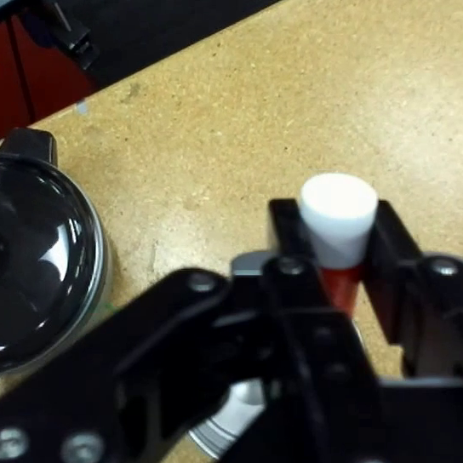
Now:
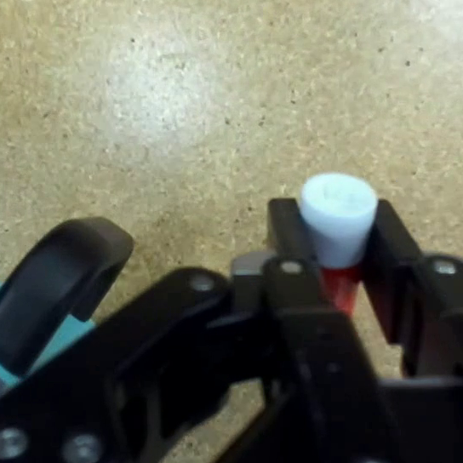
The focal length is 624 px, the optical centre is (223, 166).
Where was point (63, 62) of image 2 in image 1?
[246, 166]
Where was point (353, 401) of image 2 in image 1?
on the gripper
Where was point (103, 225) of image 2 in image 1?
hidden
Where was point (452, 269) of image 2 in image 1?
on the gripper
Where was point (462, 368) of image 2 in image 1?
on the gripper
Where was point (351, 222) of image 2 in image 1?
moved
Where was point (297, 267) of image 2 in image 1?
on the gripper
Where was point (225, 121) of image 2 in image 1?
hidden
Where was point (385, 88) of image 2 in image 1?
[441, 155]
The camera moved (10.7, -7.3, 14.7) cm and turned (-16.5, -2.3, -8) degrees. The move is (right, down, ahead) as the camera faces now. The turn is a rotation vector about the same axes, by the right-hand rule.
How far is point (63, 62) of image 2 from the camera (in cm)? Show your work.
Match in image 1: (246, 166)
Lens distortion: small
Corrected for the turn = (246, 166) rotated by (16.5, 2.3, 8) degrees = (285, -13)
Disparity in x = 285 − 63 = 222 px
Pixels from centre = 285 − 223 = 62 px
Depth = (focal length × move right − pixels from centre × move ahead) / disparity = (624 × 10.7 − 62 × 14.7) / 222 = (6676.8 − 911.4) / 222 = 5765.4 / 222 = 26.0 cm
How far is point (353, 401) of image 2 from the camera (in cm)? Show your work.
Match in image 1: it moves with the camera, so can't triangulate
Depth ≈ 8.2 cm
